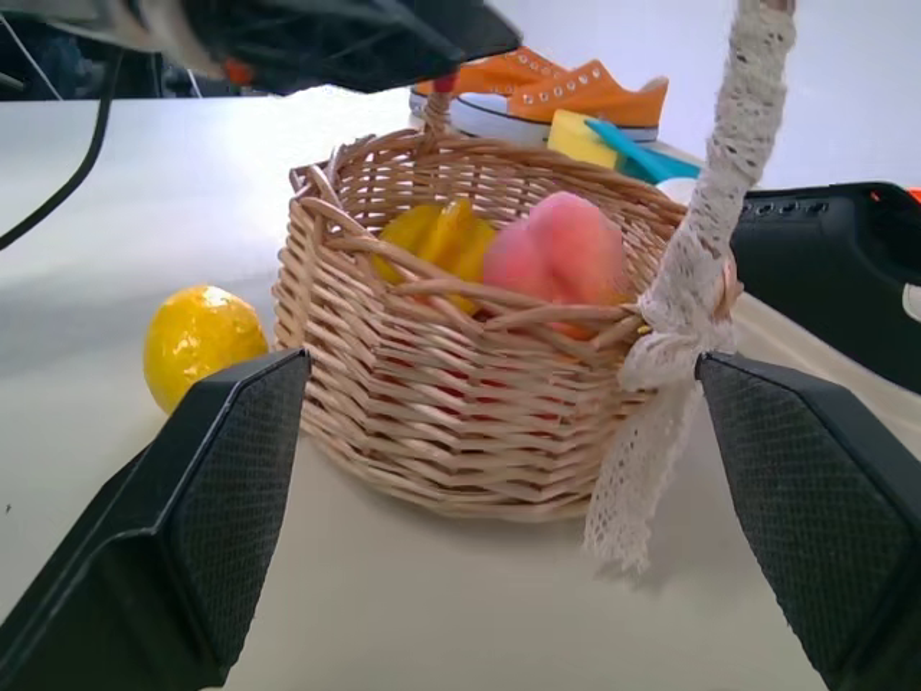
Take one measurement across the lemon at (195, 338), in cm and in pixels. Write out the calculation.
True size ~ 5.1 cm
Edge pixels: (145, 370), (248, 305)
Apparent size = sqrt((248 - 145)**2 + (370 - 305)**2) = 122 px
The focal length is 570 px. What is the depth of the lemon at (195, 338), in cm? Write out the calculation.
Depth = focal length * true size / apparent size = 570 * 5.1 / 122 = 23.8 cm
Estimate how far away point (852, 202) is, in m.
0.315
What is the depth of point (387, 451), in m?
0.214
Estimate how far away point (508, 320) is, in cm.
17.1
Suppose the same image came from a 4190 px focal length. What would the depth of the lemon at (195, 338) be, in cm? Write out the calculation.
Depth = focal length * true size / apparent size = 4190 * 5.1 / 122 = 175.2 cm
